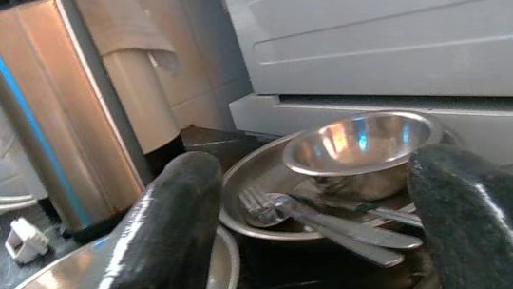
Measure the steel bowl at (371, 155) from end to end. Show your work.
True size ≈ 10.4 cm
Edge pixels: (311, 176), (442, 132)
Apparent size = √((442 - 311)² + (176 - 132)²) = 138 px
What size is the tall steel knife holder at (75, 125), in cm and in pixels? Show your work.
True size ≈ 21.8 cm
Edge pixels: (10, 7), (123, 210)
Apparent size = √((123 - 10)² + (210 - 7)²) = 232 px
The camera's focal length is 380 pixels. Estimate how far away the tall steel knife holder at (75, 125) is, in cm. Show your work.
Distance from the camera = focal length × true size / apparent size = 380 × 21.8 / 232 = 35.7 cm
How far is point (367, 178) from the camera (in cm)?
26.7
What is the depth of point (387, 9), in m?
0.354
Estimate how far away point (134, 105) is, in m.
0.484
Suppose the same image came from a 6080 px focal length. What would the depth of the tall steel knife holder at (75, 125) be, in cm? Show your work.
Distance from the camera = focal length × true size / apparent size = 6080 × 21.8 / 232 = 571.3 cm
